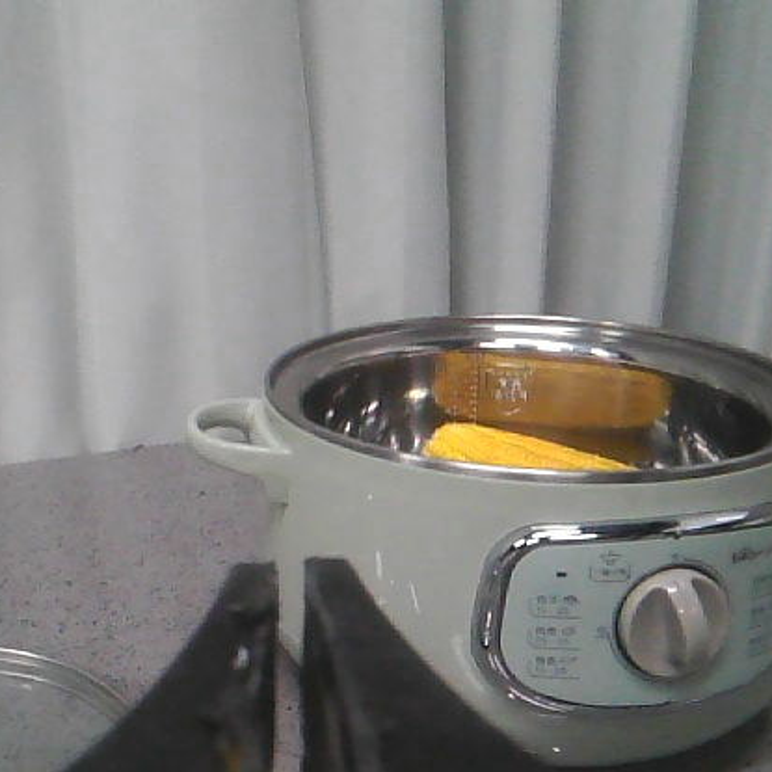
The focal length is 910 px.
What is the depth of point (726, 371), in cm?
45.1
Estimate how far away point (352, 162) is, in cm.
69.1
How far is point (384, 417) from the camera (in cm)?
50.7
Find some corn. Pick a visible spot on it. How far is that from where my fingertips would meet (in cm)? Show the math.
Where the fingertips would meet: at (282, 670), depth ≈ 11.6 cm
Corn: at (460, 441), depth ≈ 48.4 cm
Forward = object depth - fingertip depth = 48.4 - 11.6 = 36.8 cm
Right of the fingertips ≈ 9.3 cm
Down from the fingertips ≈ -1.6 cm
Straight-line distance = sqrt(forward^2 + right^2 + down^2) = sqrt(36.8^2 + 9.3^2 + (-1.6)^2) = 38.0 cm
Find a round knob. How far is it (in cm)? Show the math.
Pixel: (676, 618)
Opposite edges: (618, 623), (728, 623)
Apparent size = 728 - 618 = 110 px
Physical size ≈ 3.9 cm
Distance from the camera = focal length * physical size / apparent size = 910 * 3.9 / 110 = 32.3 cm
